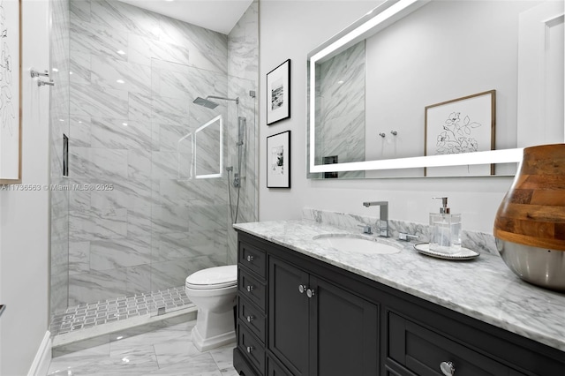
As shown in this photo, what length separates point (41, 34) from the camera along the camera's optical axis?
63.6 inches

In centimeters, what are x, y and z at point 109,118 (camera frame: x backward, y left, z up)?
(-269, 166, 66)

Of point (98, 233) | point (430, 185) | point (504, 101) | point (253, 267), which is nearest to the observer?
point (504, 101)

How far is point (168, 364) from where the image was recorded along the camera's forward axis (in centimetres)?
186

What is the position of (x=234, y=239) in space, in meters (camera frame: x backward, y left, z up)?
(-2.94, 0.50, -0.54)

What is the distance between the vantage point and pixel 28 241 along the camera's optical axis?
4.72 ft

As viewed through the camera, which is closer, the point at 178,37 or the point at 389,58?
the point at 389,58

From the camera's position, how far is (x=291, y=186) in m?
2.18

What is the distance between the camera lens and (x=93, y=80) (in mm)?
2633

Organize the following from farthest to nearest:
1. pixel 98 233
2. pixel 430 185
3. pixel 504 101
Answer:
pixel 98 233 > pixel 430 185 > pixel 504 101

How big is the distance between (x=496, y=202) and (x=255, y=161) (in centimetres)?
194

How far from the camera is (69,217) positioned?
2.54 meters

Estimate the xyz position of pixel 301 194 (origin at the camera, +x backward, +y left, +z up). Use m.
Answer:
(-2.08, -0.14, -0.05)

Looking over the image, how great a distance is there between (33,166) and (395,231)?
1949 millimetres

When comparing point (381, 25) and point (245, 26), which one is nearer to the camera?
point (381, 25)

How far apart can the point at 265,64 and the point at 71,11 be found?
1858 mm

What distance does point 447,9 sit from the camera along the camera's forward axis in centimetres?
119

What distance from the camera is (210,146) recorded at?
9.21 feet

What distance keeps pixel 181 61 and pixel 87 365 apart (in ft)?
9.19

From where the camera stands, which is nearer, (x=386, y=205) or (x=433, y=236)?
(x=433, y=236)

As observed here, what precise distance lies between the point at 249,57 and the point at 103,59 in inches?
54.3

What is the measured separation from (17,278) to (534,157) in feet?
6.36

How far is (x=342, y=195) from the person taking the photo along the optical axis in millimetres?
1720
